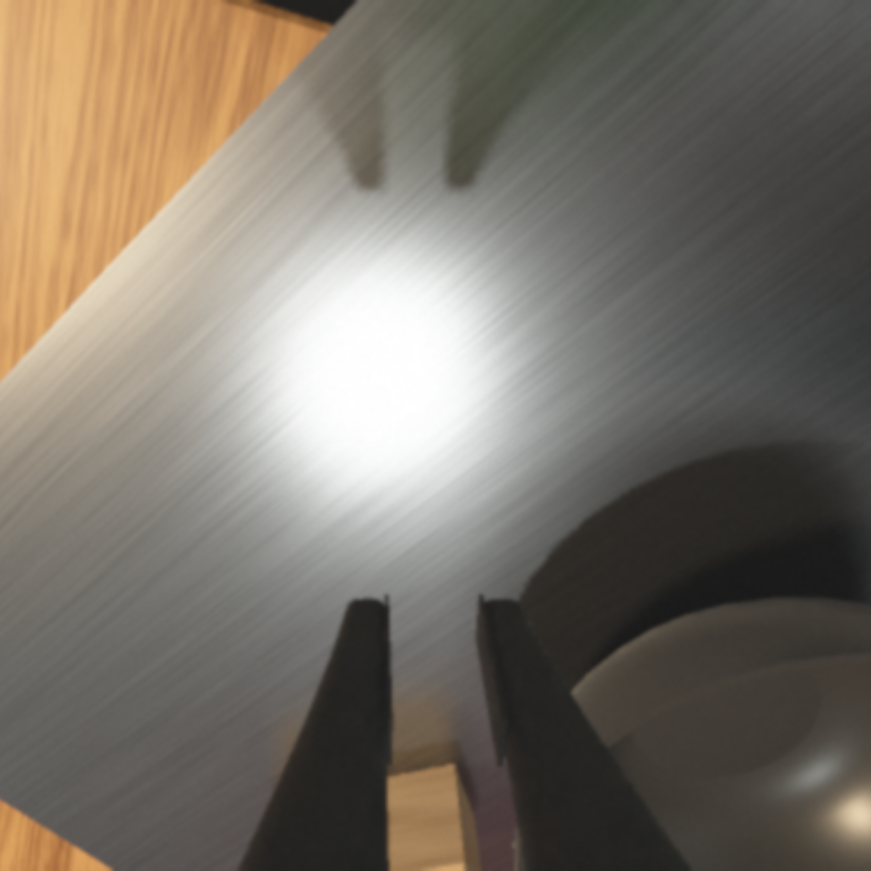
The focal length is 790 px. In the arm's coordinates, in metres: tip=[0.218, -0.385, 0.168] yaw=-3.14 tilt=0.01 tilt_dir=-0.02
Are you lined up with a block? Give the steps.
Block: at (432, 822)
Going straight down, the gripper lands at: (409, 360)
Gap right in the picture: about 0.012 m
Gap up in the picture: about -0.170 m
Picture right, in the arm's axes = (cos(yaw), sin(yaw)) = (cos(-3.14), sin(-3.14)) = (-1.000, -0.002)
Picture up, in the arm's axes = (-sin(yaw), cos(yaw)) = (0.002, -1.000)
Move = gap right * picture right + gap up * picture up = 0.012 * (-1.000, -0.002) + (-0.170) * (0.002, -1.000) = (-0.012, 0.170) m
Target = tip + move = (0.218, -0.385) + (-0.012, 0.170) = (0.206, -0.215) m
Distance to move = sqrt((-0.012)^2 + 0.170^2) = 0.170 m
Lined up (within 0.02 m)? 0.170 >= 0.02, so no
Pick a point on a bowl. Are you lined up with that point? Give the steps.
Bowl: at (776, 738)
Going straight down, the gripper lands at: (409, 360)
Gap right in the picture: about 0.138 m
Gap up in the picture: about -0.147 m
Picture right, in the arm's axes = (cos(yaw), sin(yaw)) = (cos(-3.14), sin(-3.14)) = (-1.000, -0.002)
Picture up, in the arm's axes = (-sin(yaw), cos(yaw)) = (0.002, -1.000)
Move = gap right * picture right + gap up * picture up = 0.138 * (-1.000, -0.002) + (-0.147) * (0.002, -1.000) = (-0.138, 0.147) m
Target = tip + move = (0.218, -0.385) + (-0.138, 0.147) = (0.080, -0.238) m
Distance to move = sqrt((-0.138)^2 + 0.147^2) = 0.202 m
Lined up (within 0.02 m)? 0.202 >= 0.02, so no
